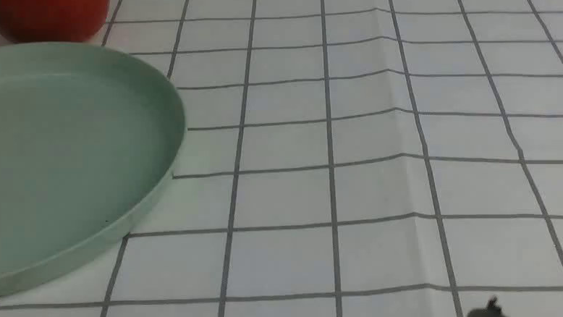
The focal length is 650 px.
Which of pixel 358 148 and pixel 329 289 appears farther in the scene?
pixel 358 148

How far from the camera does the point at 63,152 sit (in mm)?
342

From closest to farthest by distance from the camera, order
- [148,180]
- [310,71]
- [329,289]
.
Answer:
[329,289] < [148,180] < [310,71]

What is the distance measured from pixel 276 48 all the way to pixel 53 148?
0.15m

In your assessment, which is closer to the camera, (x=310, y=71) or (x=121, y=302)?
(x=121, y=302)

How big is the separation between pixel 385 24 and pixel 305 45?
0.184 feet

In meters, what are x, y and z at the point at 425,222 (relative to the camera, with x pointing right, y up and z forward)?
(0.064, -0.028, 0.288)

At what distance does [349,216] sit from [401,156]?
0.05m

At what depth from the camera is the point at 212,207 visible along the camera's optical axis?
0.31 metres

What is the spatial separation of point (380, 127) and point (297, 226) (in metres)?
0.08

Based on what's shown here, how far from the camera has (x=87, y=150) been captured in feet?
1.12

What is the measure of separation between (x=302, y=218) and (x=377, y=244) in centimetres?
3.7

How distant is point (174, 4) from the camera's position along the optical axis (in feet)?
1.56

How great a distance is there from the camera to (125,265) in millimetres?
286

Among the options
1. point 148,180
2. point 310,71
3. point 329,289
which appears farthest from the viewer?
point 310,71

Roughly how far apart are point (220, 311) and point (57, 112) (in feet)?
0.55

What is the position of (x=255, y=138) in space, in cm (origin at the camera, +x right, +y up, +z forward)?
(-1.3, 1.0, 34.7)

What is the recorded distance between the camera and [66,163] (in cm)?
33.5

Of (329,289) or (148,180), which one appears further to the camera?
(148,180)

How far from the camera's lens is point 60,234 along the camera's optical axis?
0.978 feet

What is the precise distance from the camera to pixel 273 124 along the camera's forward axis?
1.162 feet

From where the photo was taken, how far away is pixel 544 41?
1.298ft

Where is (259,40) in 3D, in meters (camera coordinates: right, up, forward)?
(-0.014, 0.076, 0.426)
